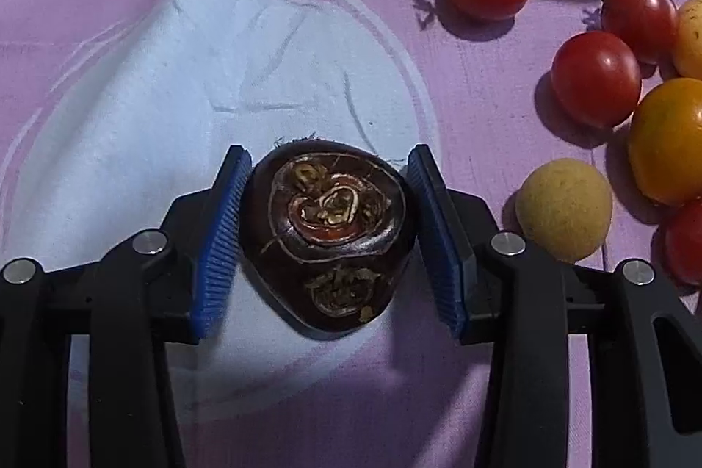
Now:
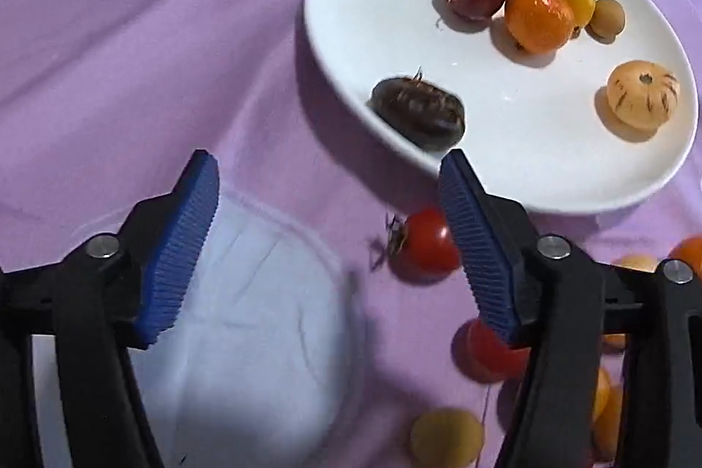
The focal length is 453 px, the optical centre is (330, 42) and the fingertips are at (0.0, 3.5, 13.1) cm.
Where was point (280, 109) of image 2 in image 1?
out of view
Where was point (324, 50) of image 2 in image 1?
out of view
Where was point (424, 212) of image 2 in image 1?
out of view
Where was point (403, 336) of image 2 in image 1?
[474, 94]
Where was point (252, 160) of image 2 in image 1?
out of view
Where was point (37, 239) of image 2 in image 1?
[34, 65]
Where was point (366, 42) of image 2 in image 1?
out of view
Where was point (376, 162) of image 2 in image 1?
out of view
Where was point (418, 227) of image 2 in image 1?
out of view
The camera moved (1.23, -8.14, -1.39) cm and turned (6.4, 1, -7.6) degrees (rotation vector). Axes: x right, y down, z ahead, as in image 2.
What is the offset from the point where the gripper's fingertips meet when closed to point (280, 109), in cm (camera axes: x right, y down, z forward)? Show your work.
In image 1: out of view, so can't triangulate
Depth: about 22.9 cm
Right of the camera = (x - centre x) * depth / focal length = (280 - 330) * 22.9 / 453 = -2.5 cm
Down from the camera = (y - centre y) * depth / focal length = (109 - 42) * 22.9 / 453 = 3.4 cm
Offset = (right, down, depth) - fingertips = (-2.5, 3.4, 22.9) - (0.0, 3.5, 13.1) = (-2.5, -0.1, 9.8) cm
If I closed now, would that point be between the fingertips? no
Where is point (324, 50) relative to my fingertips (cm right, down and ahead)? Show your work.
In image 1: out of view, so can't triangulate
Depth: about 21.7 cm
Right of the camera = (x - centre x) * depth / focal length = (324 - 330) * 21.7 / 453 = -0.3 cm
Down from the camera = (y - centre y) * depth / focal length = (50 - 42) * 21.7 / 453 = 0.4 cm
Offset = (right, down, depth) - fingertips = (-0.3, 0.4, 21.7) - (0.0, 3.5, 13.1) = (-0.3, -3.1, 8.6) cm
If I closed now, would that point be between the fingertips? no
